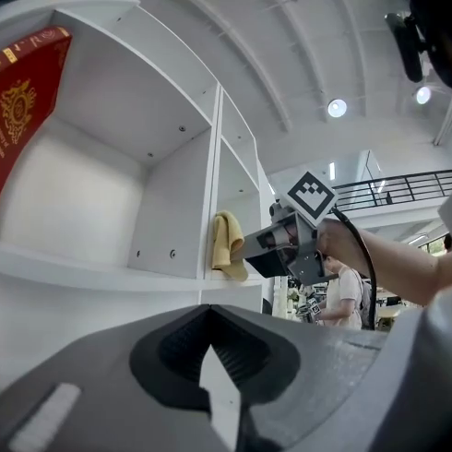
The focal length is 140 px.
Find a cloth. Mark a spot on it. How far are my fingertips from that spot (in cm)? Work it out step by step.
Where the fingertips would meet: at (215, 300), depth ~ 11.0 cm
Cloth: at (229, 243), depth ~ 18.2 cm
Ahead = object depth - fingertip depth = 18.2 - 11.0 = 7.2 cm
Right of the fingertips ~ 2.3 cm
Down from the fingertips ~ -4.4 cm
Straight-line distance = sqrt(ahead**2 + right**2 + down**2) = sqrt(7.2**2 + 2.3**2 + (-4.4)**2) = 8.7 cm
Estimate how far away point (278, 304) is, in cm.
112.7
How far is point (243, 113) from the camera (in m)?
2.502
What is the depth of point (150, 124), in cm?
24.4
